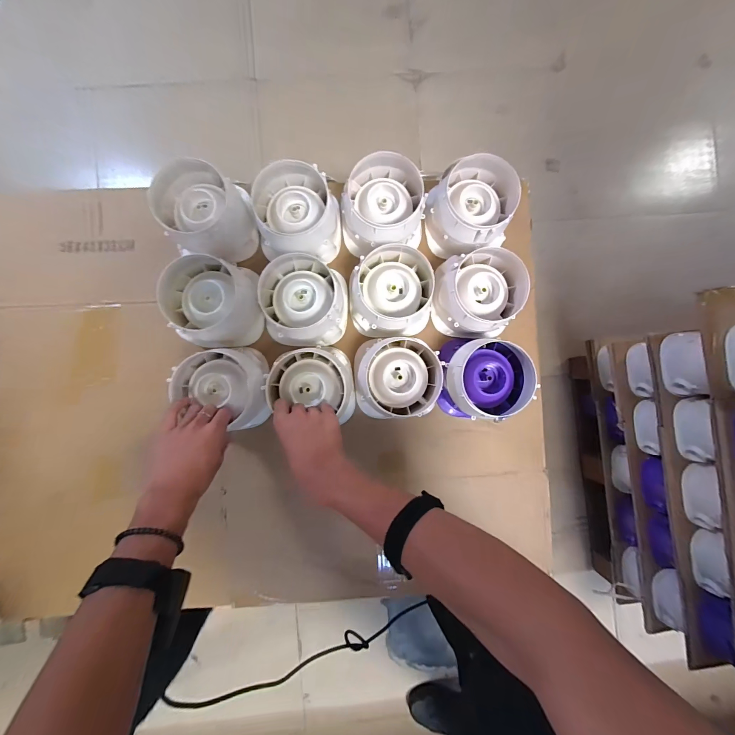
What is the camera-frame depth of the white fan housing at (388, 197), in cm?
53.5
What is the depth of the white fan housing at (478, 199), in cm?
55.0
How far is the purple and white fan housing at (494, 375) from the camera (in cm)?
53.8
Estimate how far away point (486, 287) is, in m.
0.496
